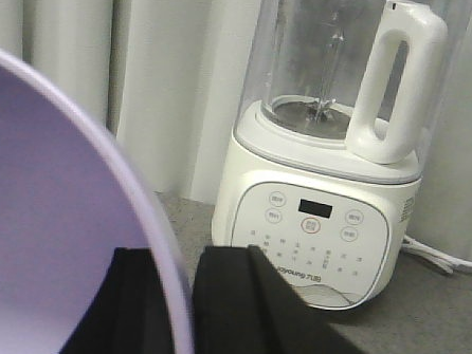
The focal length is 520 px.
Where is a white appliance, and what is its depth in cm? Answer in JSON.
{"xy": [401, 24], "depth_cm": 47.3}
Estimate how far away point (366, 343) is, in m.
0.532
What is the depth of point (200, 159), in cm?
72.9
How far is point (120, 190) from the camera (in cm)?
13.1
